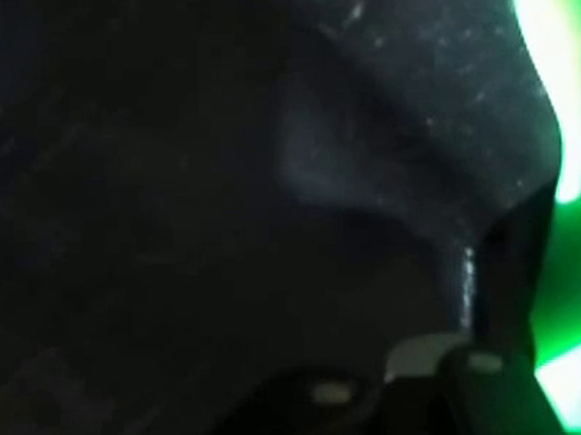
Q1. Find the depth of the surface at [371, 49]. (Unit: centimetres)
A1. 16.1cm

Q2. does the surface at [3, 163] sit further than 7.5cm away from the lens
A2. yep

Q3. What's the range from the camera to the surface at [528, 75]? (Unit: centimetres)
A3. 15.8cm

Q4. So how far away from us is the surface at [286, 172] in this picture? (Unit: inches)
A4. 6.7in

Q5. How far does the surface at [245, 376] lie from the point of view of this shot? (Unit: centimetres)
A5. 18.6cm

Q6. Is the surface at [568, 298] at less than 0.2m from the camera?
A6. yep

